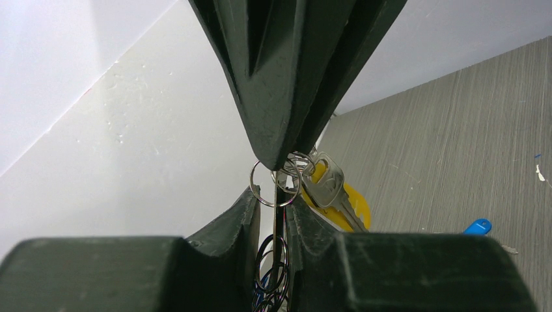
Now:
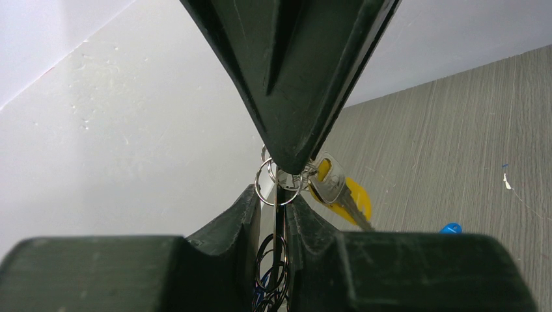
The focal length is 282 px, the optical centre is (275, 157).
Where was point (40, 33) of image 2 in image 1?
[78, 59]
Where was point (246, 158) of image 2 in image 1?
hidden
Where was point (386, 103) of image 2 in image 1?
[409, 97]
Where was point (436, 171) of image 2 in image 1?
[462, 165]
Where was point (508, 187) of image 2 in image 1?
[542, 179]
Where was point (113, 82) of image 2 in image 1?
[142, 97]
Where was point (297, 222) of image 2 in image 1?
on the gripper
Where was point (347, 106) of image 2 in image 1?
[369, 103]
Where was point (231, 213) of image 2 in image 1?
on the gripper
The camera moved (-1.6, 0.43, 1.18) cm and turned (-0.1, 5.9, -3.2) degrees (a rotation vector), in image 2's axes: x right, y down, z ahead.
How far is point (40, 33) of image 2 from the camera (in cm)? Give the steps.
Same point in image 1: (78, 59)
Lens distortion: small
With the camera's turn undone = (78, 59) rotated by (0.1, -5.9, 3.2) degrees = (38, 38)
Parallax in y = 38 - 33 = 5 px, too small to triangulate
Depth ≈ 56.4 cm
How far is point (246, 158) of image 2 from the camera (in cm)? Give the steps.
Same point in image 1: hidden, so can't triangulate
Depth ≈ 81.8 cm
